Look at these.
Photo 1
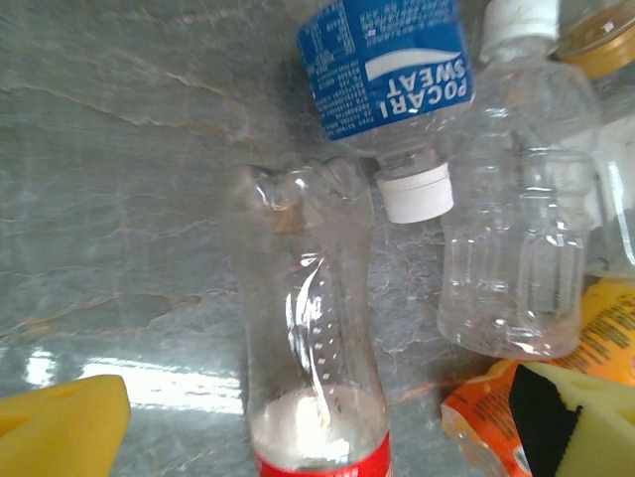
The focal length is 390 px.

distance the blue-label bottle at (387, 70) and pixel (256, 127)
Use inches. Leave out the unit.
2.8
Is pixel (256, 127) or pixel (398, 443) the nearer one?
pixel (256, 127)
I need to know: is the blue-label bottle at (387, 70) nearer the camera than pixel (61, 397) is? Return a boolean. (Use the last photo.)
false
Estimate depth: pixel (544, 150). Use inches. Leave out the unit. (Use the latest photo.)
6.7
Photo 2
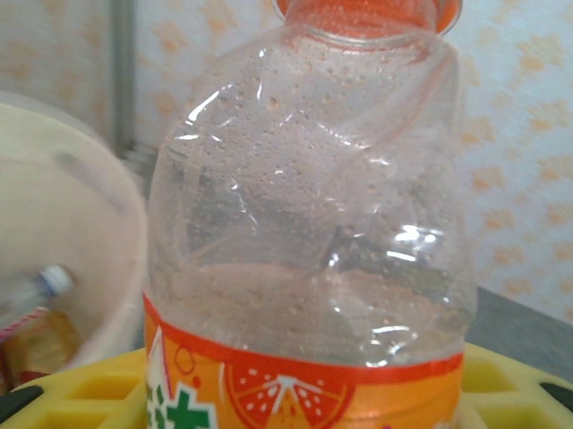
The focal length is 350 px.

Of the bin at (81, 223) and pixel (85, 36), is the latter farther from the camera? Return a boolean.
true
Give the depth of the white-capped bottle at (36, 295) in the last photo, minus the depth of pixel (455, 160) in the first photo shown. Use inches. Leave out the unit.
7.3
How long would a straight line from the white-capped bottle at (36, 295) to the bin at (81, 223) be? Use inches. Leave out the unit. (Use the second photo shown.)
4.5
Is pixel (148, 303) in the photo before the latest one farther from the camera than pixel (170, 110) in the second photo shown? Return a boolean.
false
